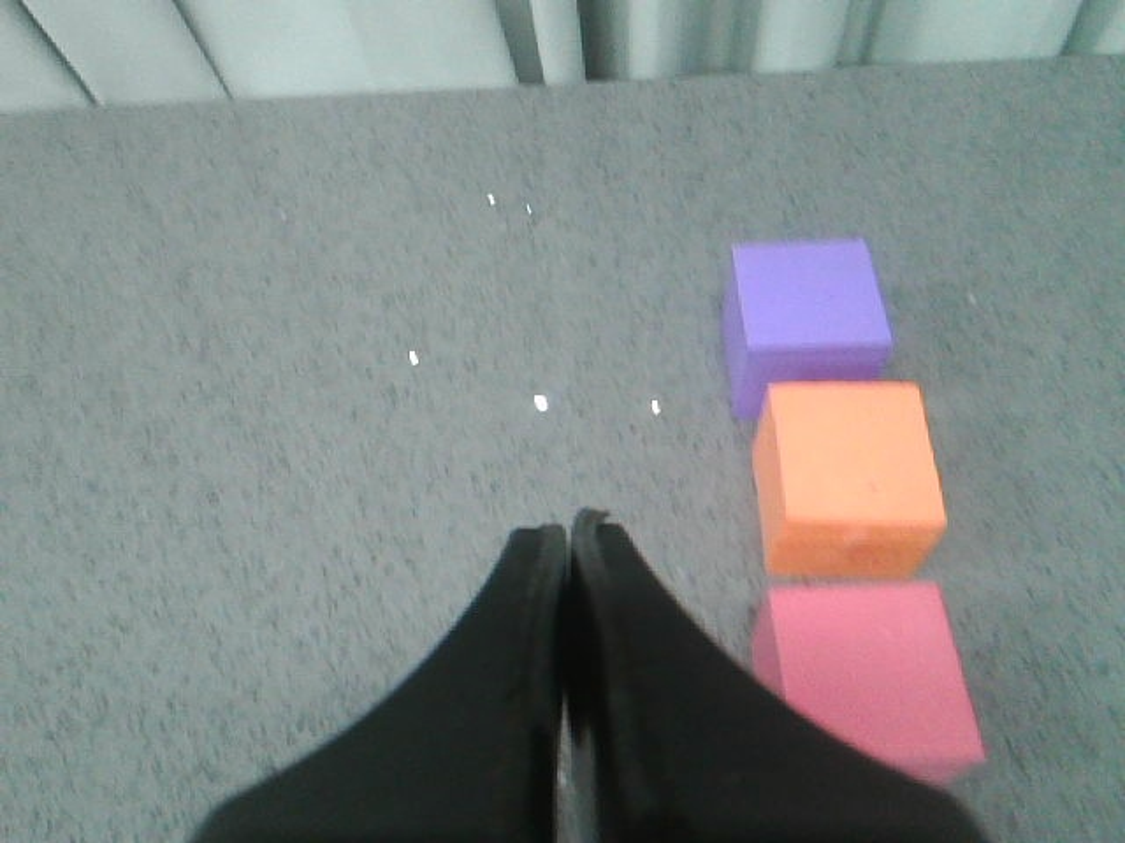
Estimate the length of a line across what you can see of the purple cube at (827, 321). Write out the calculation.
True size ~ 7.3 cm
Edges: (725, 334), (885, 314)
Size in pixels = sqrt((885 - 725)**2 + (334 - 314)**2) = 161 px
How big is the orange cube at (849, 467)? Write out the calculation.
True size ~ 7.9 cm
Edges: (849, 383), (849, 575)
Size in pixels = 575 - 383 = 192 px
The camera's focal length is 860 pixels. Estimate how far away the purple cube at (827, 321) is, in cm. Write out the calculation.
Depth = focal length * true size / size in pixels = 860 * 7.3 / 161 = 39.0 cm
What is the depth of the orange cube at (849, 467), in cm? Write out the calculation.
Depth = focal length * true size / size in pixels = 860 * 7.9 / 192 = 35.4 cm
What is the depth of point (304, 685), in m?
0.36
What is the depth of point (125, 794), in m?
0.34
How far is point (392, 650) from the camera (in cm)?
36.5
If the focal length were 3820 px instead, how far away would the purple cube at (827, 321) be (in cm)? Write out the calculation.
Depth = focal length * true size / size in pixels = 3820 * 7.3 / 161 = 173.2 cm
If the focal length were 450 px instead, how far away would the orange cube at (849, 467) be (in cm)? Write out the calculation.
Depth = focal length * true size / size in pixels = 450 * 7.9 / 192 = 18.5 cm
